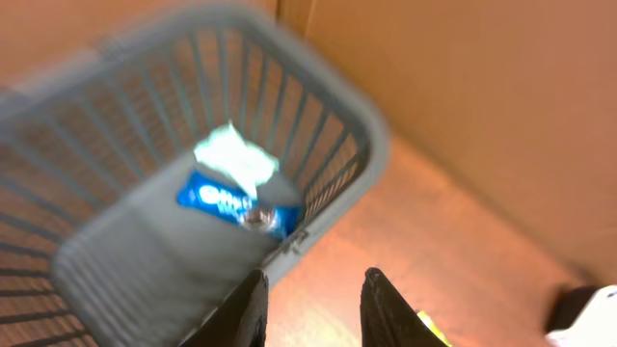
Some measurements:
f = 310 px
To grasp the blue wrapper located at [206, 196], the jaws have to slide left.
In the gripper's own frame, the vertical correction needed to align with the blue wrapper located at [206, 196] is 7.1 in down.
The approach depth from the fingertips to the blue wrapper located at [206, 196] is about 14.4 in.
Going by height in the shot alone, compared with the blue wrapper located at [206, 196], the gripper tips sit lower.
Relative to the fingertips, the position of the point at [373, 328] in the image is lower.
